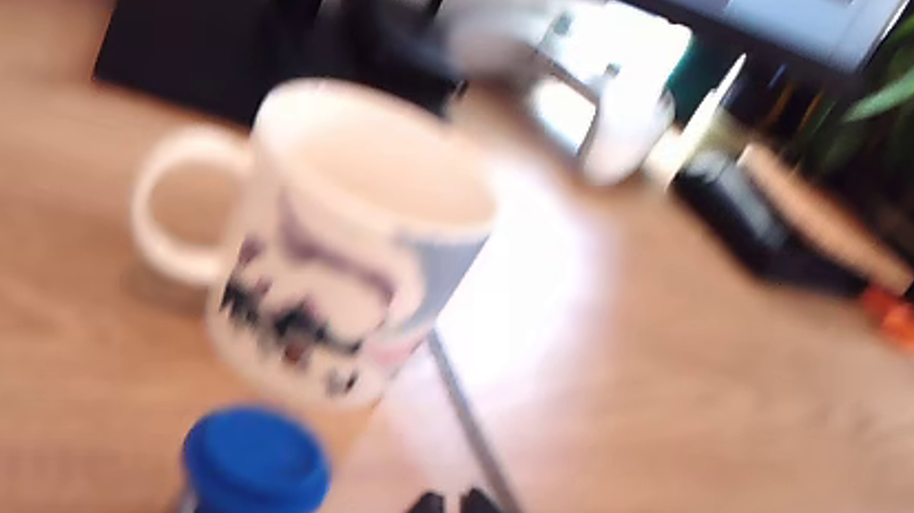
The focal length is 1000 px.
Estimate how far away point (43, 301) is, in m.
0.320
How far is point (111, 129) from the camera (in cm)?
42.1
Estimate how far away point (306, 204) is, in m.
0.288
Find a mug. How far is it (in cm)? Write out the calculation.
Pixel: (341, 235)
Edges: (166, 140), (440, 311)
Span in pixels = √((440 - 166)² + (311 - 140)²) = 323 px
Real span ≈ 9.9 cm
Distance from the camera = focal length × real span / span in pixels = 1000 × 9.9 / 323 = 30.7 cm
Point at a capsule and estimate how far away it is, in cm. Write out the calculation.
Pixel: (240, 496)
Edges: (184, 490), (318, 509)
Span in pixels = √((318 - 184)² + (509 - 490)²) = 135 px
Real span ≈ 3.2 cm
Distance from the camera = focal length × real span / span in pixels = 1000 × 3.2 / 135 = 23.7 cm
